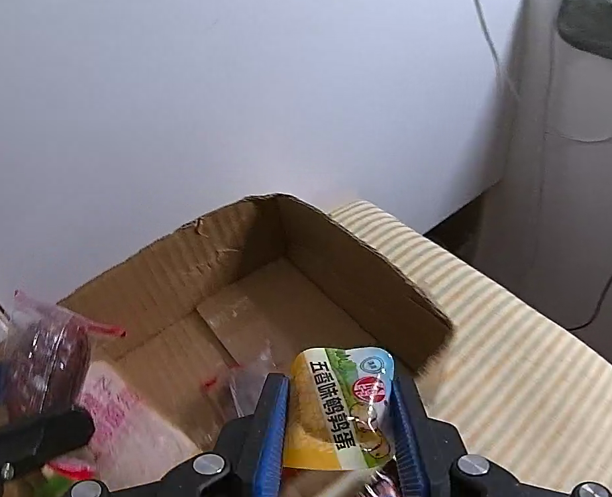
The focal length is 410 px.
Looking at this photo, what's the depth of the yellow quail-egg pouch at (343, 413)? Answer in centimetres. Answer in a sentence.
Seen from the camera, the yellow quail-egg pouch at (343, 413) lies at a depth of 10.2 centimetres.
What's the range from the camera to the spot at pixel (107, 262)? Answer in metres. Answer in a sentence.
The spot at pixel (107, 262) lies at roughly 0.261 metres from the camera.
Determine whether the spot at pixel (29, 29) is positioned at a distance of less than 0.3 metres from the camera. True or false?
true
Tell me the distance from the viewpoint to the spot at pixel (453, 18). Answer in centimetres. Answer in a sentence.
In camera coordinates, the spot at pixel (453, 18) has a depth of 34.6 centimetres.
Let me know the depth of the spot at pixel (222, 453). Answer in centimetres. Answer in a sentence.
The range from the camera to the spot at pixel (222, 453) is 8.1 centimetres.
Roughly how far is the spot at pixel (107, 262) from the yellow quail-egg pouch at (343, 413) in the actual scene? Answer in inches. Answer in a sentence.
The direct distance between the spot at pixel (107, 262) and the yellow quail-egg pouch at (343, 413) works out to 8.7 inches.
